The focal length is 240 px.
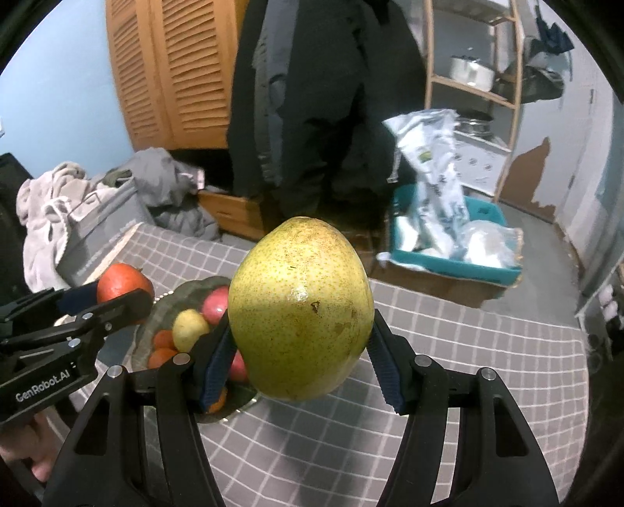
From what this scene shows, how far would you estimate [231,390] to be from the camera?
283mm

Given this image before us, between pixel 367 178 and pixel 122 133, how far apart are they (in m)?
1.16

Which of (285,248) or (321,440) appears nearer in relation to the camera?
(285,248)

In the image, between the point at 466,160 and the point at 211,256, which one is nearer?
the point at 211,256

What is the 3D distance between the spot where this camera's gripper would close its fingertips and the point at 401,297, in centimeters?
28.1

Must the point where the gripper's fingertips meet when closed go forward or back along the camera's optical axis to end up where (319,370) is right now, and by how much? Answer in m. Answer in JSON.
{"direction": "back", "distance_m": 0.053}

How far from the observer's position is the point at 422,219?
51.1 cm

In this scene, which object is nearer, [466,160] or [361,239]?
[466,160]

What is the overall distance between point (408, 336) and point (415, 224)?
31.3 cm

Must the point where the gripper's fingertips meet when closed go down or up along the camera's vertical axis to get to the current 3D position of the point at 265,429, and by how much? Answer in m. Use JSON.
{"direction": "down", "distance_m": 0.186}

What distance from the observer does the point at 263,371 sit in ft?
0.27

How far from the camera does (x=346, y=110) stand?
0.45m

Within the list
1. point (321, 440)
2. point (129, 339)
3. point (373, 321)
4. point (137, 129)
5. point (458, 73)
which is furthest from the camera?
point (137, 129)

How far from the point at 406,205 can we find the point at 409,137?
0.23 meters

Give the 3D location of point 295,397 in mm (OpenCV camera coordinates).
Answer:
(-2, 58, 84)

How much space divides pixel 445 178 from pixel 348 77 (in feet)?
1.12

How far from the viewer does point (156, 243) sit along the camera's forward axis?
0.50m

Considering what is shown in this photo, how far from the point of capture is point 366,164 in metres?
0.57

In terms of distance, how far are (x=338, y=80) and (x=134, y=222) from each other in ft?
2.04

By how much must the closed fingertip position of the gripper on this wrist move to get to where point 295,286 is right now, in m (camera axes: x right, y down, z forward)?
(-0.003, -0.025, -0.052)

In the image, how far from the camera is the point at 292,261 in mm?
82

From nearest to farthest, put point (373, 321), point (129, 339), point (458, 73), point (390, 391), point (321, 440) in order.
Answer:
point (390, 391) → point (373, 321) → point (321, 440) → point (129, 339) → point (458, 73)

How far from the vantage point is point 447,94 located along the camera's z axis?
0.64 meters

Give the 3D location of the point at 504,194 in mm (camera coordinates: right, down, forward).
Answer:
(1368, -389, 1166)

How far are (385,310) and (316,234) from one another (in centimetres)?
30.9

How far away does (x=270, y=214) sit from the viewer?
2.999ft

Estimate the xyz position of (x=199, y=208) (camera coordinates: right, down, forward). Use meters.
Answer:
(-0.437, -0.186, 0.956)
